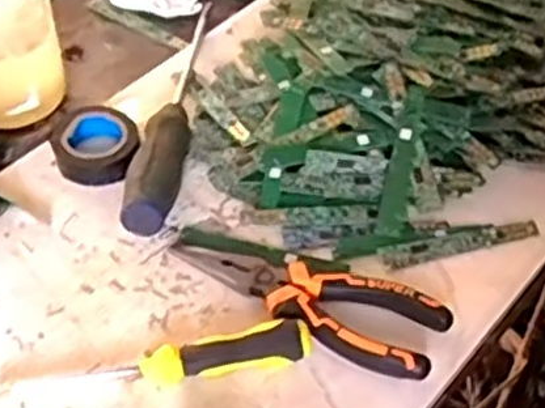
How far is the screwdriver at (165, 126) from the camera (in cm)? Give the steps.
Edge pixels: (210, 3), (132, 234)
Actual size parallel to the image plane ≈ 15.7 cm
Size in pixels = √((210 - 132)² + (234 - 3)²) = 244 px
Focal length ≈ 880 px
Depth = focal length × actual size / size in pixels = 880 × 15.7 / 244 = 56.6 cm
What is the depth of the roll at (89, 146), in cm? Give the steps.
Edge pixels: (49, 142), (139, 142)
Actual size parallel to the image plane ≈ 5.6 cm
Size in pixels = 139 - 49 = 90 px
Depth = focal length × actual size / size in pixels = 880 × 5.6 / 90 = 54.8 cm
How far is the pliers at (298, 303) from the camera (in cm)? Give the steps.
Edge pixels: (172, 250), (429, 359)
Actual size parallel to the image plane ≈ 15.5 cm
Size in pixels = √((429 - 172)² + (359 - 250)²) = 279 px
Depth = focal length × actual size / size in pixels = 880 × 15.5 / 279 = 48.9 cm
